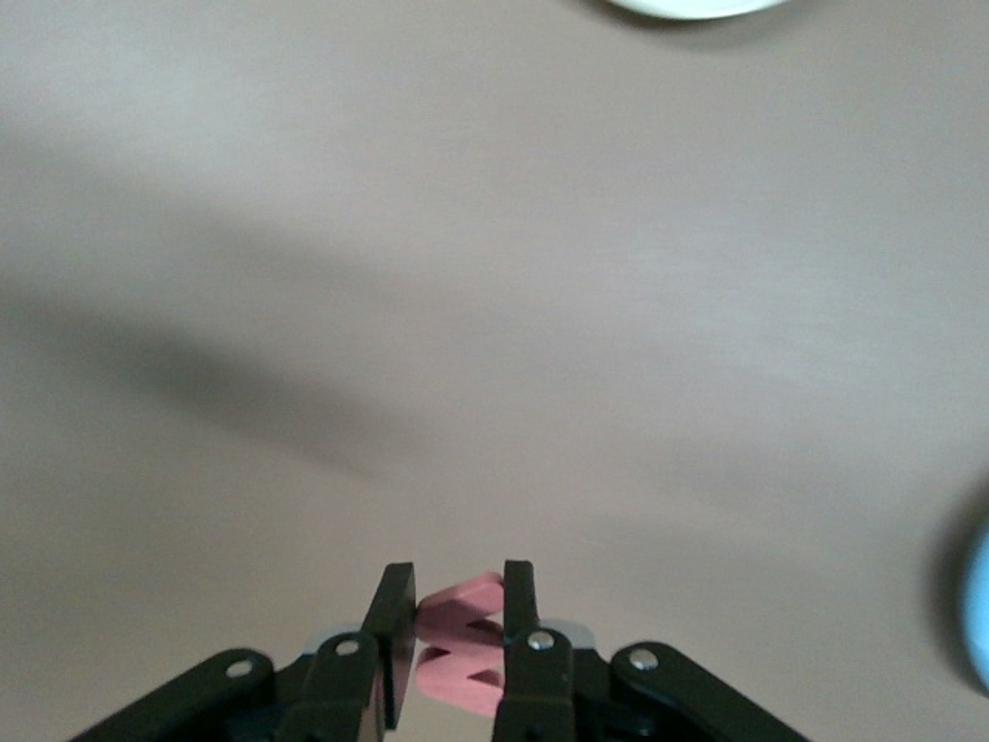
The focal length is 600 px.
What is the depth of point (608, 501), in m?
0.377
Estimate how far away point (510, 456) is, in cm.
37.2
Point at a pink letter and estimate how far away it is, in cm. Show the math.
Position in the image: (461, 650)
Endpoints: (458, 585), (458, 707)
Apparent size = 707 - 585 = 122 px
True size: about 3.3 cm
Depth = focal length * true size / apparent size = 600 * 3.3 / 122 = 16.2 cm
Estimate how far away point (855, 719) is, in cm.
40.5
